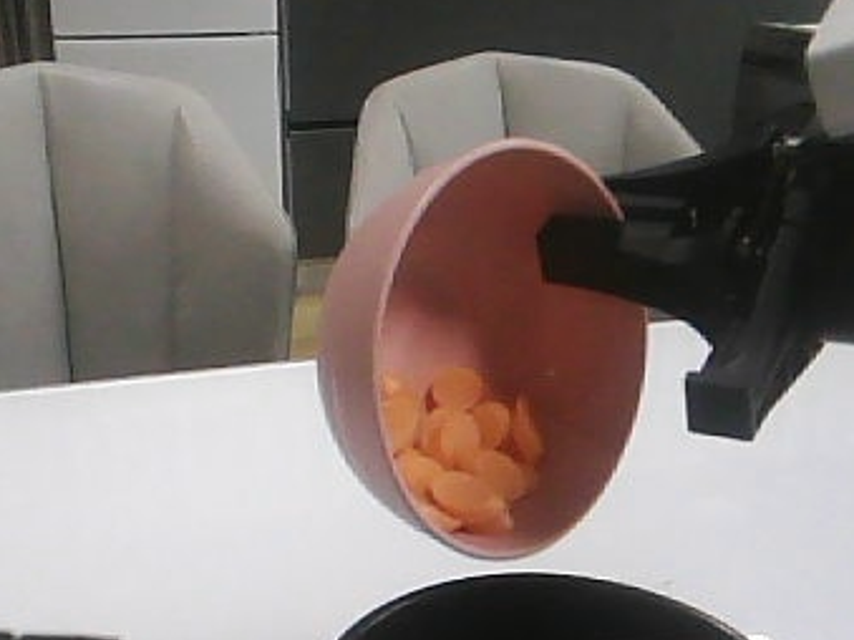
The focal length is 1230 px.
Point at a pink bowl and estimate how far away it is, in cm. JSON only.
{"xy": [439, 285], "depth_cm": 42.5}
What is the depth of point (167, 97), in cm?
136.2
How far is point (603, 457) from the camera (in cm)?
42.4
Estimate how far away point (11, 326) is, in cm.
133.2
